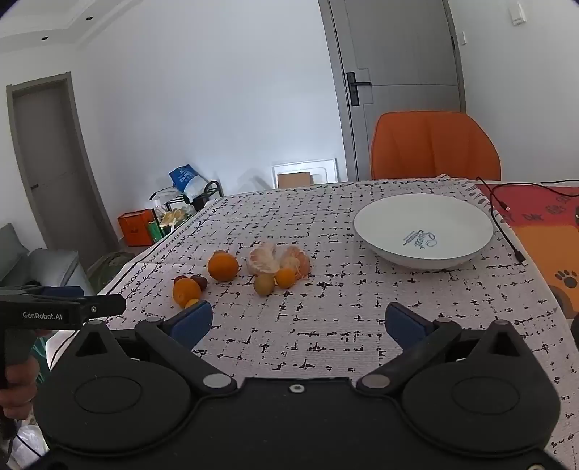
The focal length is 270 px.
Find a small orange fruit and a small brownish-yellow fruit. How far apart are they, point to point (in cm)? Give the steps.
Small orange fruit: pixel (185, 289), depth ≈ 31.9 cm
Small brownish-yellow fruit: pixel (264, 284), depth ≈ 32.3 cm
Difference across the image ≈ 10.2 cm
Depth difference = 32.3 - 31.9 = 0.4 cm
Straight-line distance = √(difference across the image² + depth difference²) = √(10.2² + 0.4²) = 10.2 cm
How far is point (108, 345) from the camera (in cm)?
6.0
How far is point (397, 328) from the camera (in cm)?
10.8
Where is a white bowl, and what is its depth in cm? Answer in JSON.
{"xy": [415, 230], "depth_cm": 39.2}
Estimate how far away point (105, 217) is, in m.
2.27
